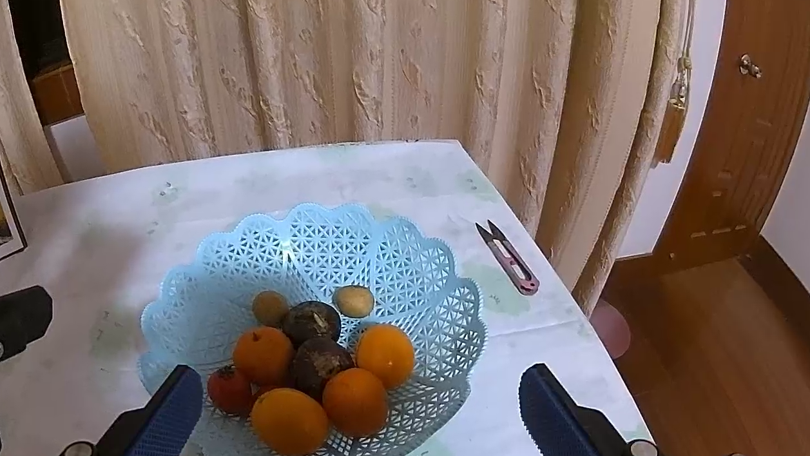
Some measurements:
To reach where the pale blue lattice basket seen at (309,253) sits, must the orange seen at (356,404) move closer to the camera or farther from the camera?
farther

Would the gripper, opening to 5 cm, be wide enough for the orange seen at (356,404)?
Yes.

Moving the orange seen at (356,404) toward the pale blue lattice basket seen at (309,253): up or down, as seen in the picture?
up

